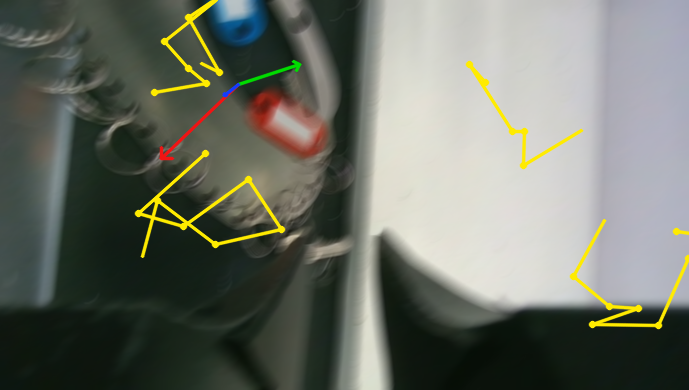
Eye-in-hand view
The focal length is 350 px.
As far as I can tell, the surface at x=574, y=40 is 0.587 m from the camera.
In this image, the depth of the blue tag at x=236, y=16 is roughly 0.169 m.
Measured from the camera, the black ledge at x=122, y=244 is 0.145 m away.
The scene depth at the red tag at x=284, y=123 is 0.194 m.
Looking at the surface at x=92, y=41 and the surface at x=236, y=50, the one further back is the surface at x=236, y=50.
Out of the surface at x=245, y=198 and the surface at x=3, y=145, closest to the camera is the surface at x=3, y=145.
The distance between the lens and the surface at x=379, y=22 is 0.250 m.
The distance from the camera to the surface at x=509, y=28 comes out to 0.404 m.
